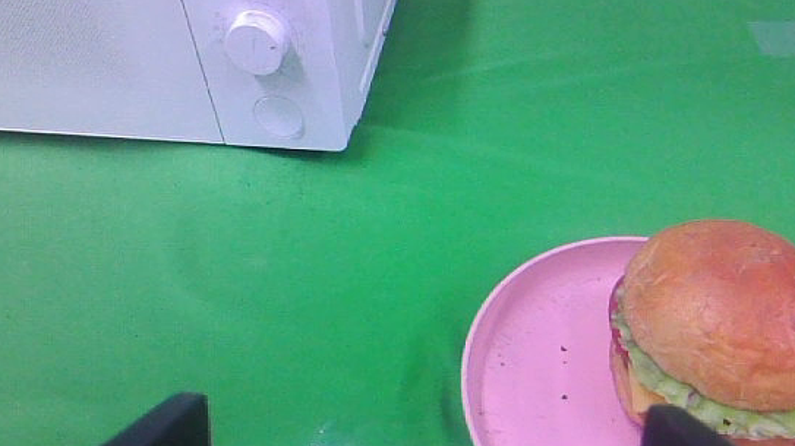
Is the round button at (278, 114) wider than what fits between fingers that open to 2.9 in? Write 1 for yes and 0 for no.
0
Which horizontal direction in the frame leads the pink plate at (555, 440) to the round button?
left
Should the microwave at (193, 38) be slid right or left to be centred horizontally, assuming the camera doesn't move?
right
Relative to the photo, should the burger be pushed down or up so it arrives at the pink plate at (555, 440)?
down
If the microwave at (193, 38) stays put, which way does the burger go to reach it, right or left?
left
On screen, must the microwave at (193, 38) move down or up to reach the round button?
down
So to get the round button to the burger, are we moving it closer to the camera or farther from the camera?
closer
